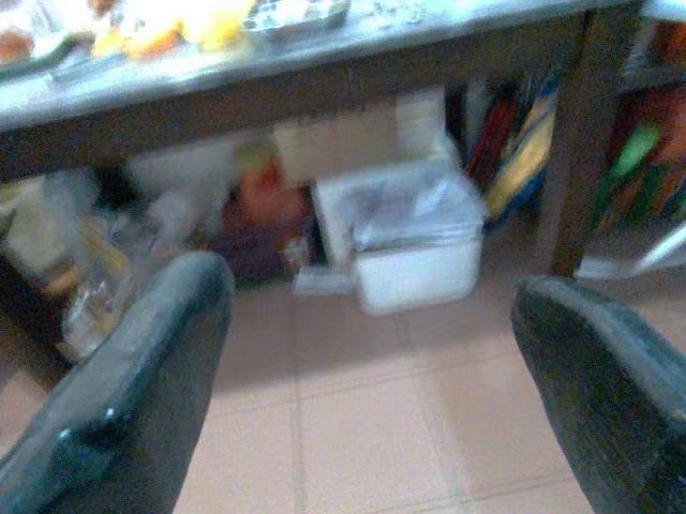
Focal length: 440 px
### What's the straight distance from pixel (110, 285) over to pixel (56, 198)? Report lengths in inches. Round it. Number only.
10

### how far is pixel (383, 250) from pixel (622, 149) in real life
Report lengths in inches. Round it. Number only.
25

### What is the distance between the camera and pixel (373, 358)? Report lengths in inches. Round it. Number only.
40

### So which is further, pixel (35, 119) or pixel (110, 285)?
pixel (110, 285)

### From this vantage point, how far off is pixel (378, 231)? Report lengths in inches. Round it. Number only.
38

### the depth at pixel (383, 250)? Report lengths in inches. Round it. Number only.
39

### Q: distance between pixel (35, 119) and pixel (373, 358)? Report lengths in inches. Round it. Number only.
31

